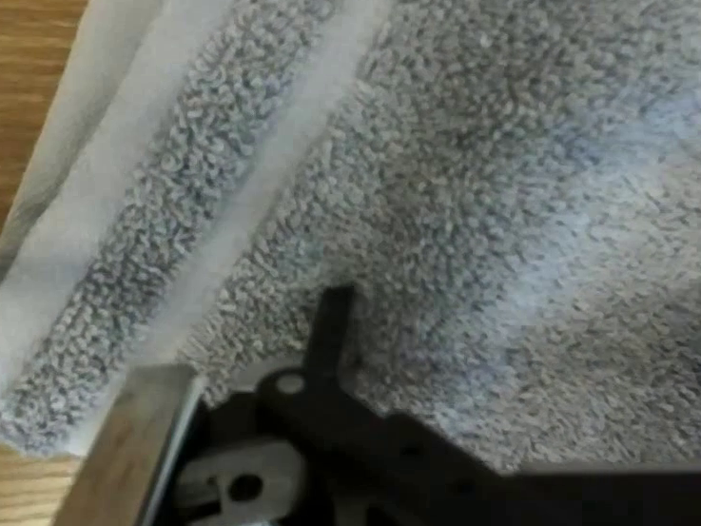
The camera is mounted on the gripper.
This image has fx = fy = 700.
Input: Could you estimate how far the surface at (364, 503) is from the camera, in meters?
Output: 0.092
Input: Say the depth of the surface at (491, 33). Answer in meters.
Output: 0.139
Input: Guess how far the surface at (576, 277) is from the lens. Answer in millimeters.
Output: 155
